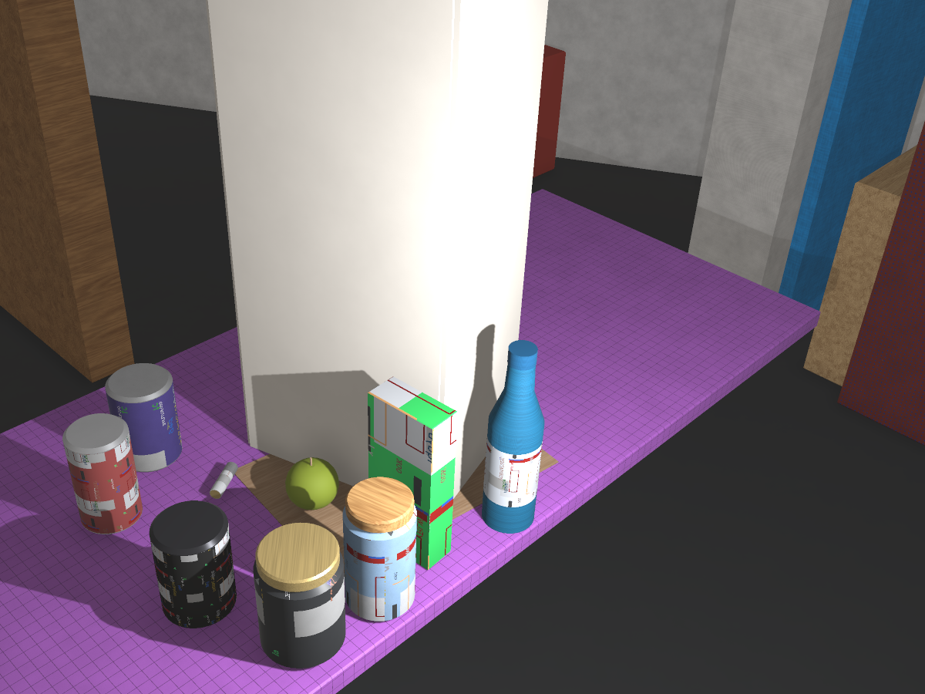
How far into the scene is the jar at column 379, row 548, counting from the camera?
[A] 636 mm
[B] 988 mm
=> B
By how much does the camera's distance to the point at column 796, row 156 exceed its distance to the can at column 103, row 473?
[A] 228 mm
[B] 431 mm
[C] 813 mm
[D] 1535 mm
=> D
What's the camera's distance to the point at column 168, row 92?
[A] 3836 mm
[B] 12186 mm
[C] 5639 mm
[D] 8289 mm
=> A
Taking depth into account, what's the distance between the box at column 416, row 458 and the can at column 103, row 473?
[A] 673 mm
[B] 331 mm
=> B
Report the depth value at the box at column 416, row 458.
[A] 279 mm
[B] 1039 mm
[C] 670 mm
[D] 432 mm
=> B
